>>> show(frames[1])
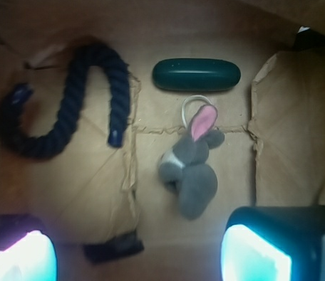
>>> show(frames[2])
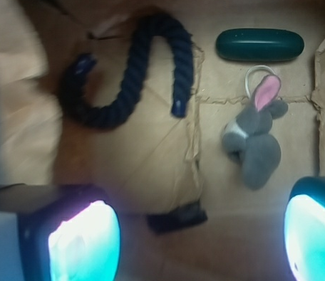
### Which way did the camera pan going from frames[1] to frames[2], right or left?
Left.

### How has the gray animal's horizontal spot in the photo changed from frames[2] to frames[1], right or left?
Left.

